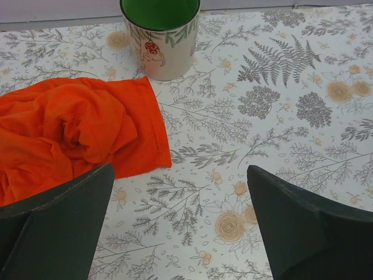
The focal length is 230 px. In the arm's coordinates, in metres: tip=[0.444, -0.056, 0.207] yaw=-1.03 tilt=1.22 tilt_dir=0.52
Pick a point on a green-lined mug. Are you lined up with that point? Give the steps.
Green-lined mug: at (160, 35)
Where the gripper would land if lowered straight down: (175, 199)
Error right in the picture: about -0.023 m
Error up in the picture: about 0.184 m
Picture right, in the arm's axes = (cos(yaw), sin(yaw)) = (cos(-1.03), sin(-1.03)) = (0.515, -0.857)
Picture up, in the arm's axes = (-sin(yaw), cos(yaw)) = (0.857, 0.515)
Move = error right * picture right + error up * picture up = -0.023 * (0.515, -0.857) + 0.184 * (0.857, 0.515) = (0.146, 0.114) m
Goal = tip + move = (0.444, -0.056) + (0.146, 0.114) = (0.590, 0.058) m
Distance to move = sqrt(0.146^2 + 0.114^2) = 0.185 m
Lined up (within 0.02 m)? 0.185 >= 0.02, so no
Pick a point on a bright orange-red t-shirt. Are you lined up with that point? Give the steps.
Bright orange-red t-shirt: at (70, 131)
Where the gripper would land if lowered straight down: (175, 199)
Error right in the picture: about -0.139 m
Error up in the picture: about 0.079 m
Picture right, in the arm's axes = (cos(yaw), sin(yaw)) = (cos(-1.03), sin(-1.03)) = (0.515, -0.857)
Picture up, in the arm's axes = (-sin(yaw), cos(yaw)) = (0.857, 0.515)
Move = error right * picture right + error up * picture up = -0.139 * (0.515, -0.857) + 0.079 * (0.857, 0.515) = (-0.004, 0.160) m
Goal = tip + move = (0.444, -0.056) + (-0.004, 0.160) = (0.440, 0.104) m
Distance to move = sqrt((-0.004)^2 + 0.160^2) = 0.160 m
Lined up (within 0.02 m)? 0.160 >= 0.02, so no
